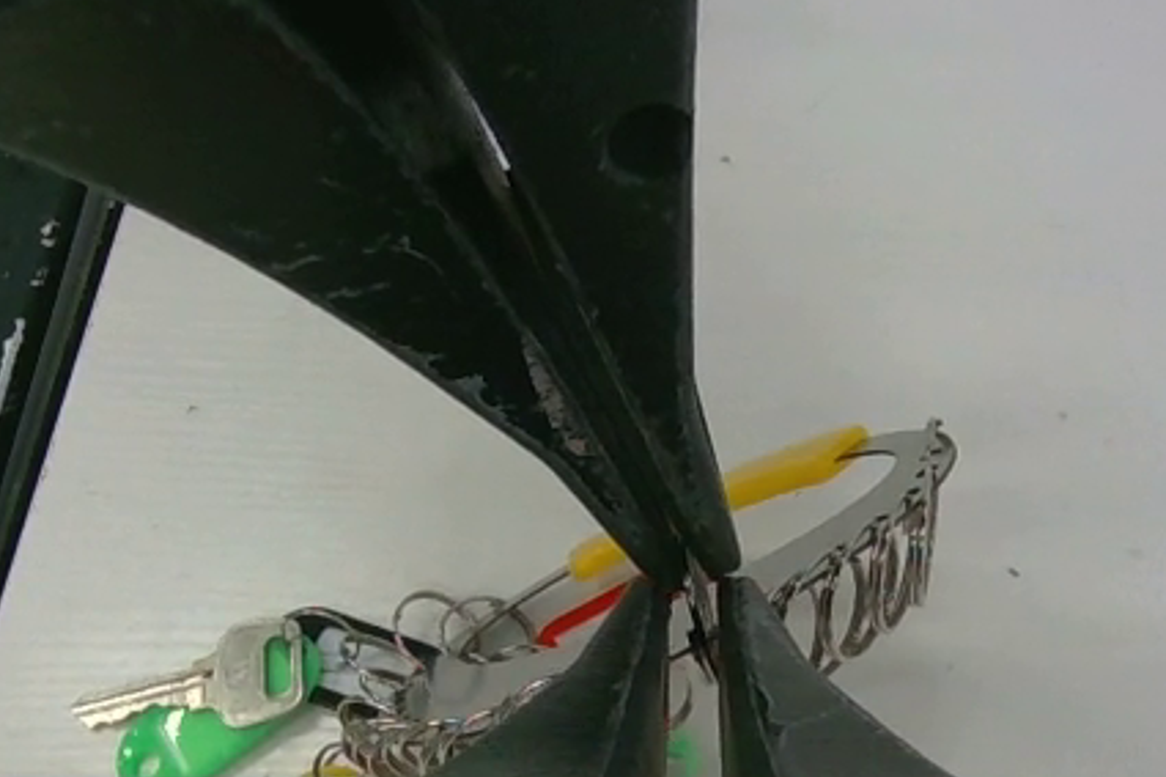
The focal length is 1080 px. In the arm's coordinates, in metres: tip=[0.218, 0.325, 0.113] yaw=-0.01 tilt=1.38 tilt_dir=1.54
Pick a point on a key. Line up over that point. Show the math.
Key: at (248, 679)
Where the gripper would land: (694, 597)
Offset right in the image ≈ -0.092 m
Offset up in the image ≈ 0.019 m (measured parallel to the ground, though from here the point appears below the landing spot)
Image right, in the arm's axes = (cos(yaw), sin(yaw)) = (cos(-0.01), sin(-0.01)) = (1.000, -0.010)
Image up, in the arm's axes = (-sin(yaw), cos(yaw)) = (0.010, 1.000)
Move = offset right × image right + offset up × image up = -0.092 × (1.000, -0.010) + 0.019 × (0.010, 1.000) = (-0.092, 0.020) m
Goal = tip + move = (0.218, 0.325) + (-0.092, 0.020) = (0.126, 0.345) m
Distance to move = √((-0.092)² + 0.020²) = 0.094 m
Lined up before the move (within 0.02 m)? 0.094 ≥ 0.02, so no
